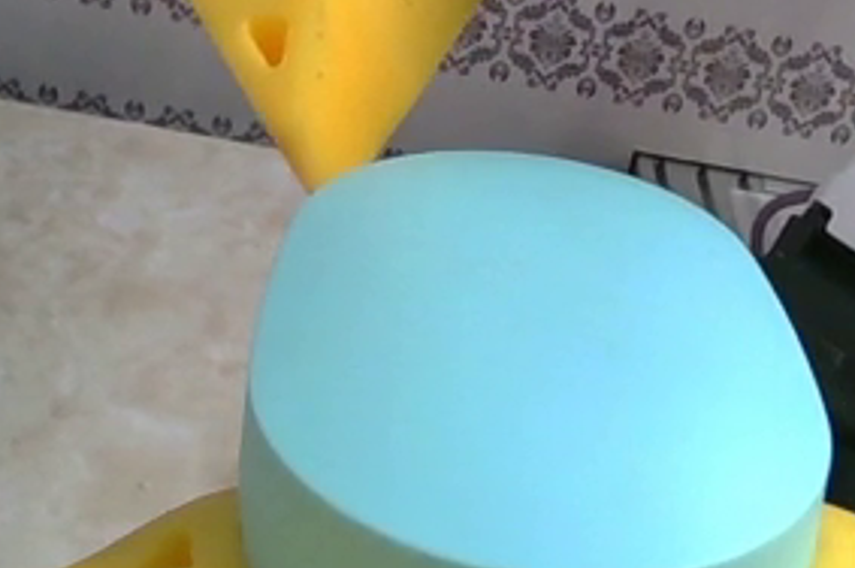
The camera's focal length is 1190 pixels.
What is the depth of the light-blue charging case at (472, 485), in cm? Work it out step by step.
Actual span ~ 3.5 cm
Opposite edges: (243, 459), (816, 525)
Apparent span = sqrt((816 - 243)**2 + (525 - 459)**2) = 577 px
Depth = focal length * actual span / apparent span = 1190 * 3.5 / 577 = 7.2 cm
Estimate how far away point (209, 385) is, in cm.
54.9
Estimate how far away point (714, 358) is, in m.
0.077
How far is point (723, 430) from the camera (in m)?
0.072
